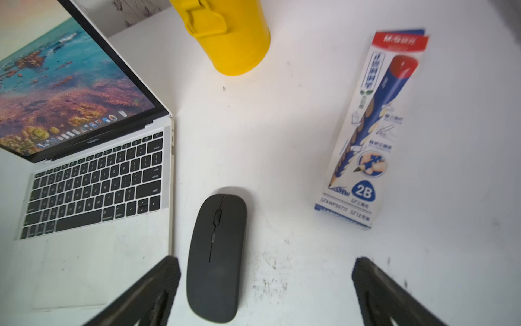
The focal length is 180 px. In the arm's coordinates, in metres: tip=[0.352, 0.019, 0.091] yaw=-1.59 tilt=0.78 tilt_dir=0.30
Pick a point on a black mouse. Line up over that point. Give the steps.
Black mouse: at (218, 237)
Going straight down, the gripper lands at: (289, 243)
Gap right in the picture ≈ -0.065 m
Gap up in the picture ≈ 0.005 m
Picture right, in the arm's axes = (cos(yaw), sin(yaw)) = (cos(-1.59), sin(-1.59)) = (-0.019, -1.000)
Picture up, in the arm's axes = (-sin(yaw), cos(yaw)) = (1.000, -0.019)
Move = gap right · picture right + gap up · picture up = -0.065 · (-0.019, -1.000) + 0.005 · (1.000, -0.019) = (0.006, 0.065) m
Target = tip + move = (0.352, 0.019) + (0.006, 0.065) = (0.358, 0.084) m
Length of the move = √(0.006² + 0.065²) = 0.065 m
Lined up before the move (within 0.02 m)? 0.065 ≥ 0.02, so no
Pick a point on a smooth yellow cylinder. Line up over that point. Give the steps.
Smooth yellow cylinder: at (226, 25)
Going straight down, the gripper lands at: (289, 243)
Gap right in the picture ≈ -0.048 m
Gap up in the picture ≈ 0.196 m
Picture right, in the arm's axes = (cos(yaw), sin(yaw)) = (cos(-1.59), sin(-1.59)) = (-0.019, -1.000)
Picture up, in the arm's axes = (-sin(yaw), cos(yaw)) = (1.000, -0.019)
Move = gap right · picture right + gap up · picture up = -0.048 · (-0.019, -1.000) + 0.196 · (1.000, -0.019) = (0.197, 0.044) m
Target = tip + move = (0.352, 0.019) + (0.197, 0.044) = (0.549, 0.063) m
Length of the move = √(0.197² + 0.044²) = 0.202 m
Lined up before the move (within 0.02 m)? 0.202 ≥ 0.02, so no
